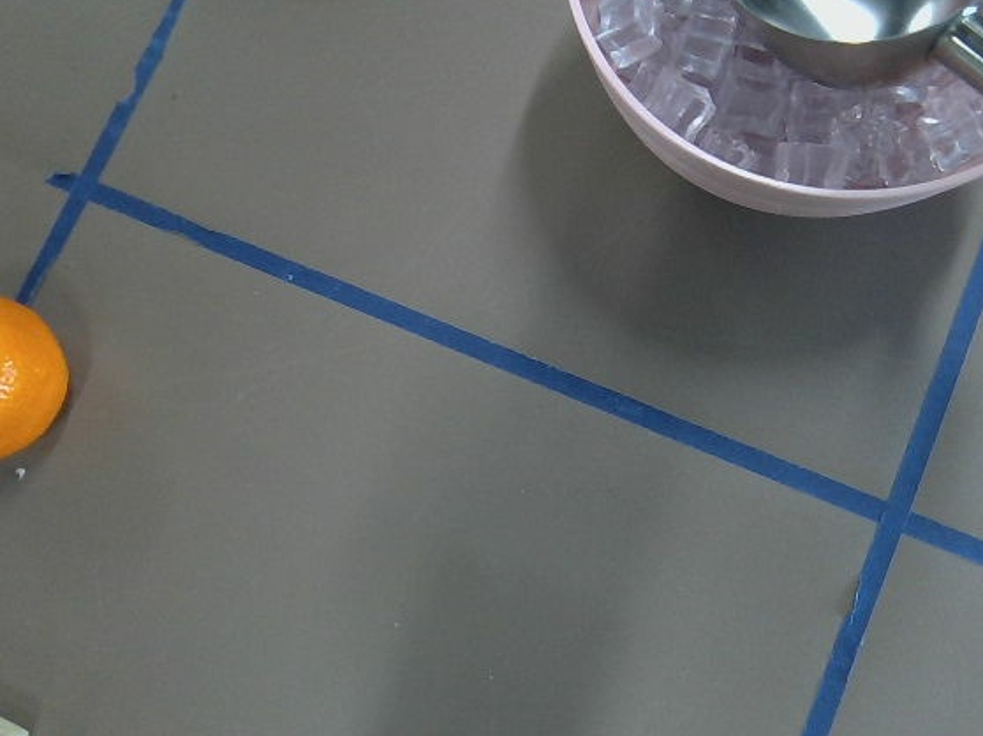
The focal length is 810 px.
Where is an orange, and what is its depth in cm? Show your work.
Position in the image: (32, 363)
Endpoints: (34, 312), (34, 441)
Size in the image = 441 - 312 = 129 px
Actual size ≈ 5.6 cm
Depth = focal length × actual size / size in the image = 810 × 5.6 / 129 = 35.2 cm
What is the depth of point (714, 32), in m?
0.333
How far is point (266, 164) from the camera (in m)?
0.384
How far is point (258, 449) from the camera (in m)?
0.363
